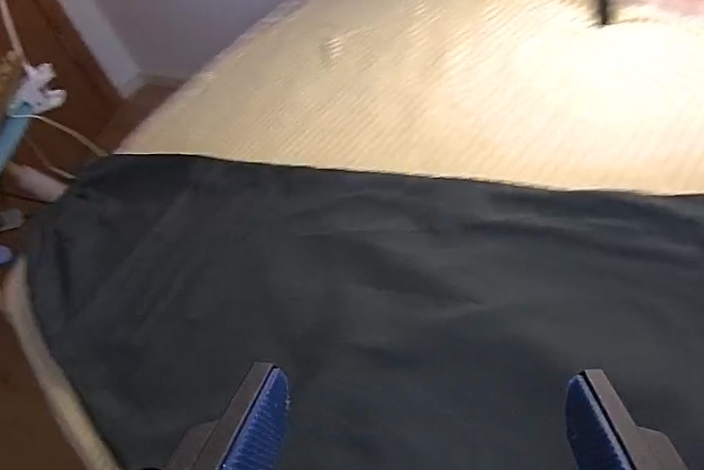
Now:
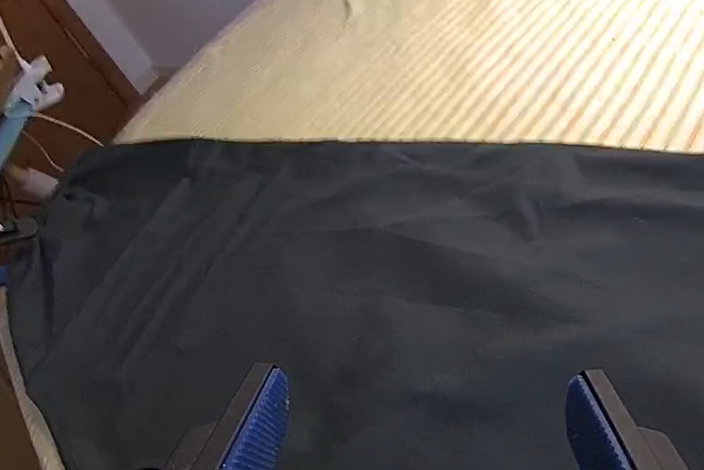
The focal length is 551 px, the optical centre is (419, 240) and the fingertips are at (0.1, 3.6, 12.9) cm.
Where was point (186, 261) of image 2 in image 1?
[192, 255]
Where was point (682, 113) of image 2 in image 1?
[580, 157]
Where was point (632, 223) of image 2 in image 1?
[519, 238]
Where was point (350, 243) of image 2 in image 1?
[322, 246]
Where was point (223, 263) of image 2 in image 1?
[222, 258]
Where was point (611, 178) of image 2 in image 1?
[511, 206]
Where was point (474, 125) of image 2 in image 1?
[416, 160]
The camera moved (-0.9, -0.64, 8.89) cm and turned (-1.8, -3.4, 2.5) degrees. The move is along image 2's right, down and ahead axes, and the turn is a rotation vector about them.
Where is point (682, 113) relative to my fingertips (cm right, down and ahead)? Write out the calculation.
Match in image 1: (580, 157)
Lens distortion: too large to triangulate
Depth by eye ≈ 22.8 cm
Right of the camera ≈ 12.1 cm
Down from the camera ≈ -5.8 cm
Offset = (right, down, depth) − fingertips = (12.1, -5.8, 22.8) − (0.1, 3.6, 12.9) = (12.0, -9.4, 9.9) cm
Between the fingers? no
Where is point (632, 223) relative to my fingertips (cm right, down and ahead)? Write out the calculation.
Match in image 1: (519, 238)
Lens distortion: too large to triangulate
Depth by eye ≈ 19.1 cm
Right of the camera ≈ 7.8 cm
Down from the camera ≈ -0.6 cm
Offset = (right, down, depth) − fingertips = (7.8, -0.6, 19.1) − (0.1, 3.6, 12.9) = (7.7, -4.2, 6.2) cm
Between the fingers? no
